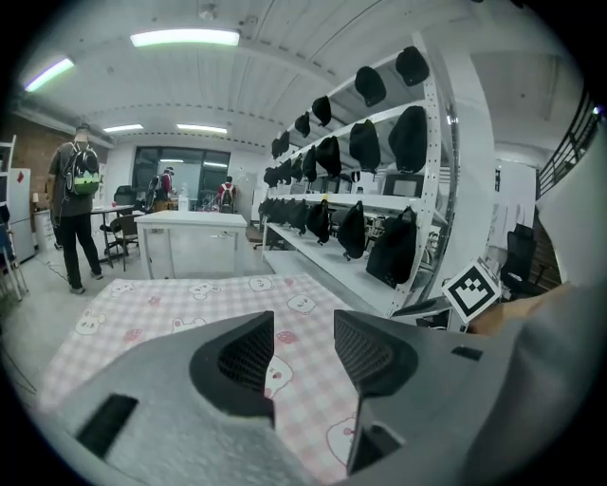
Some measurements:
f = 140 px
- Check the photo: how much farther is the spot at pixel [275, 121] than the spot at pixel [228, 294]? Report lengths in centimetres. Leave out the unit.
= 218
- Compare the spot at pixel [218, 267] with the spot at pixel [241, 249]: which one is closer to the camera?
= spot at pixel [241, 249]
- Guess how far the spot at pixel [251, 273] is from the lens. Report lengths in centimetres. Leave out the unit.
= 178
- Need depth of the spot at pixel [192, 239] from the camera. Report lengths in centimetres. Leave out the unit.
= 240
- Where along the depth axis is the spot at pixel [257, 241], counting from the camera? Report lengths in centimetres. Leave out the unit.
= 295
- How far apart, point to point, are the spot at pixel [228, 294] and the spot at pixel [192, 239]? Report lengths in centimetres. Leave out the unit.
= 290
